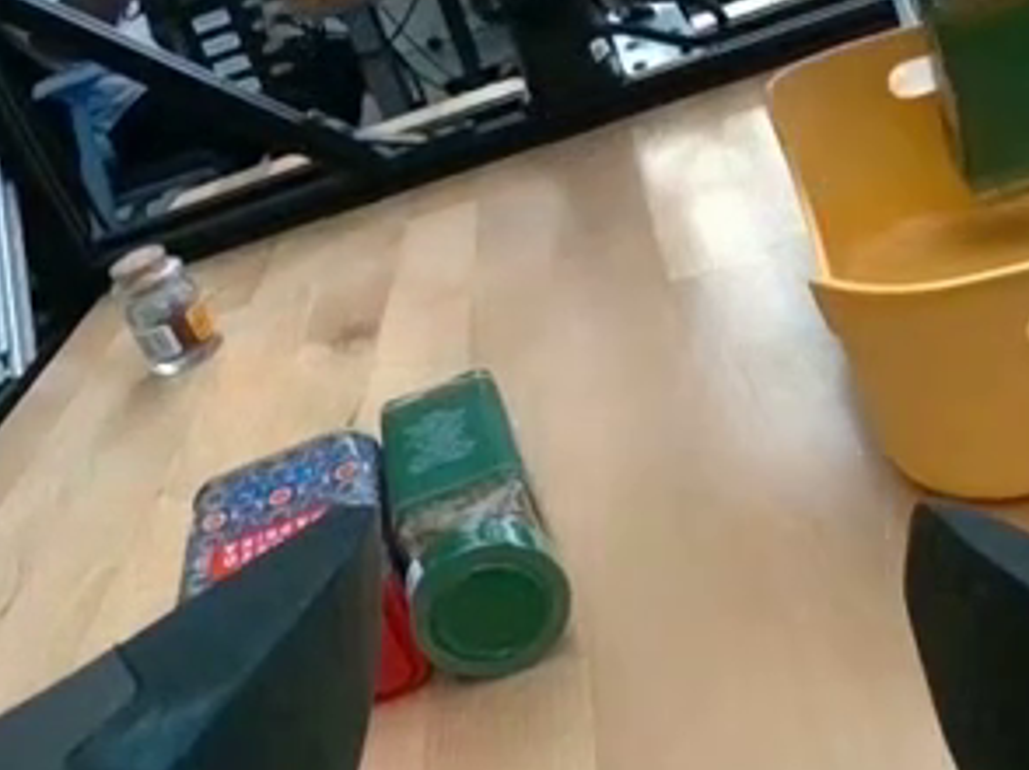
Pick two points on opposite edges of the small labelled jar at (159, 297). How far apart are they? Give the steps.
Real size ≈ 6.8 cm
Edge pixels: (135, 249), (191, 362)
Apparent size = sqrt((191 - 135)^2 + (362 - 249)^2) = 126 px
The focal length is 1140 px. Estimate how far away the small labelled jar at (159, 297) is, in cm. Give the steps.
Depth = focal length * real size / apparent size = 1140 * 6.8 / 126 = 61.5 cm
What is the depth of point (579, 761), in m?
0.29
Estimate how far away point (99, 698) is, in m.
0.07
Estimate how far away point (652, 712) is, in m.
0.30
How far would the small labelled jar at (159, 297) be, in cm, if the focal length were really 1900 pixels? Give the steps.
Depth = focal length * real size / apparent size = 1900 * 6.8 / 126 = 102.5 cm
